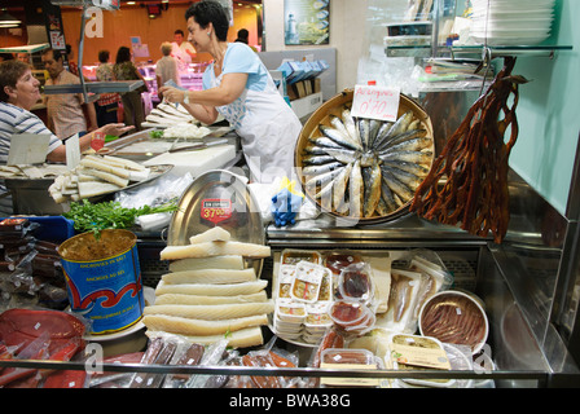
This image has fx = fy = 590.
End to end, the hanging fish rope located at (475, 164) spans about 1.4 ft.
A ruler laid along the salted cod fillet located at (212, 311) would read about 1.1 ft.
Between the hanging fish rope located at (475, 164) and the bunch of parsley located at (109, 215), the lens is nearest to the hanging fish rope.
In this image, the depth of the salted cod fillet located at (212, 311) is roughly 5.0 ft.
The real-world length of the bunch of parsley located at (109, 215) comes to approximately 1.1 ft.
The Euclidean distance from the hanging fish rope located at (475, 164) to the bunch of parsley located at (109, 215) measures 3.3 ft.
